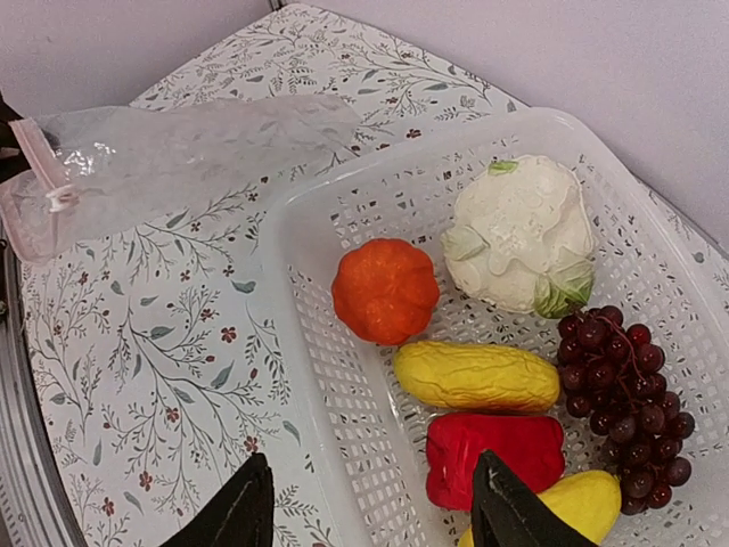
Give the 3D distance separating point (518, 419) and point (146, 417). Tell me briefly.
=> That's roughly 329 mm.
camera to point (518, 419) longer than camera to point (631, 170)? Write 1 for yes and 0 for no.
=> 0
If I'm looking through this camera, how far away is point (553, 16)? Tell me briefly.
=> Close to 317 mm.
Give me the direct distance from point (631, 170) to point (408, 148). Tell me briefly.
=> 293 mm or so.
What's the distance to point (240, 515) from the camera position? Tell me briefly.
=> 68 mm or so.
